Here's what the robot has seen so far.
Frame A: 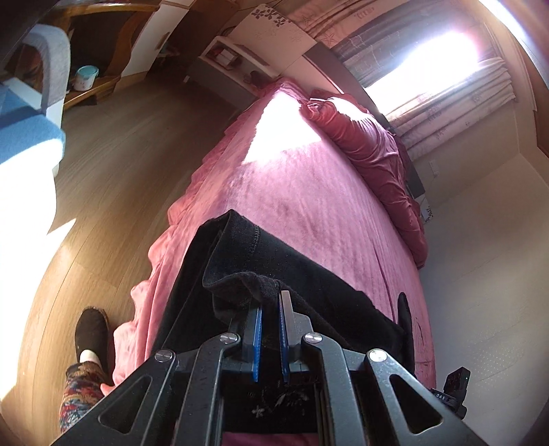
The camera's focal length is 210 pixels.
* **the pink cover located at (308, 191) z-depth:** 45.9 cm
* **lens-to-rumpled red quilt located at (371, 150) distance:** 97.1 cm
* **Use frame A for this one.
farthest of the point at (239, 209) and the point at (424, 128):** the point at (424, 128)
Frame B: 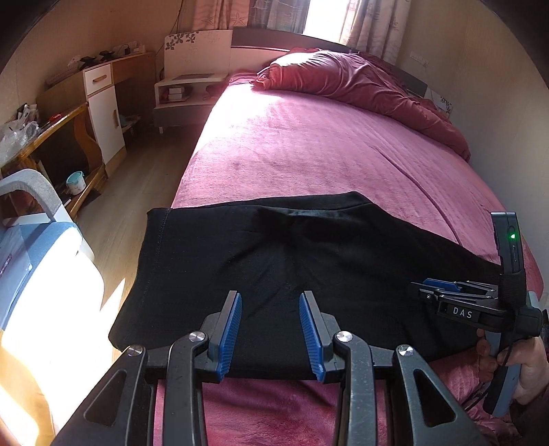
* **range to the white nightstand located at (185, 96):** 122.9 cm
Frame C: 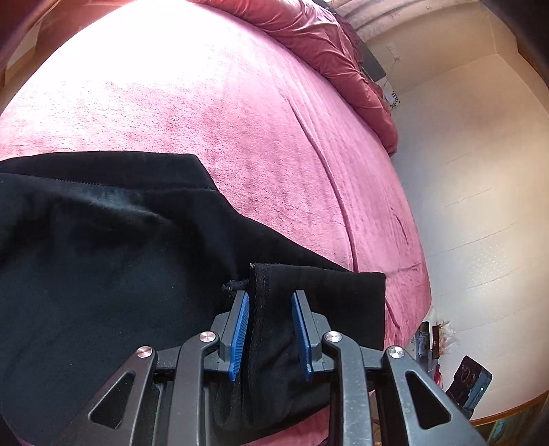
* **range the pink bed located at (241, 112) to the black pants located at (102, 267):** 25.5 cm
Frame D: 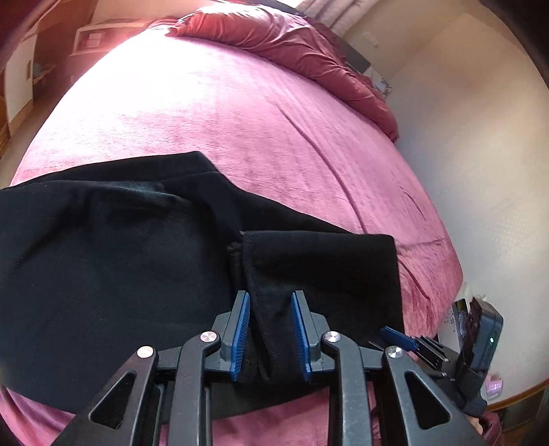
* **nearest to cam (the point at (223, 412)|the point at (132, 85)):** the point at (223, 412)
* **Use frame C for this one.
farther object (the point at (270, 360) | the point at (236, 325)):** the point at (270, 360)
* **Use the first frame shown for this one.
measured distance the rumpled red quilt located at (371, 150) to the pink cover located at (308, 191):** 78.0 cm
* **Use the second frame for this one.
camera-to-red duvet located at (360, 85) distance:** 81.7 cm
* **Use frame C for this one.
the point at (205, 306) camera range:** 13.8 cm
